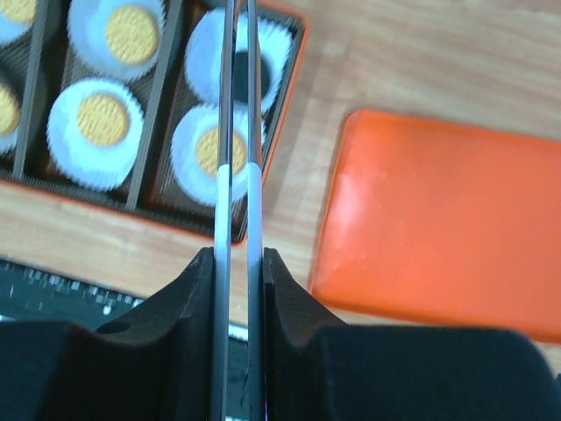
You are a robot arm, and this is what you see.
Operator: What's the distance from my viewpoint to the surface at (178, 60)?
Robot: about 323 mm
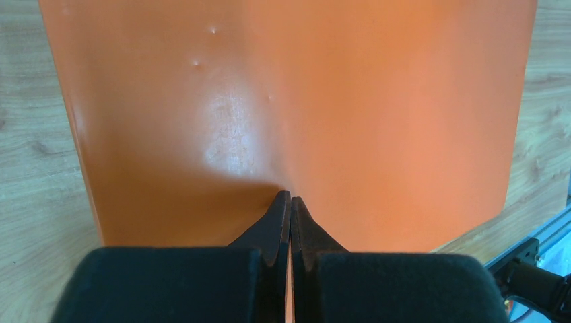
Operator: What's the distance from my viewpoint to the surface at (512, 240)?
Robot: about 466 mm
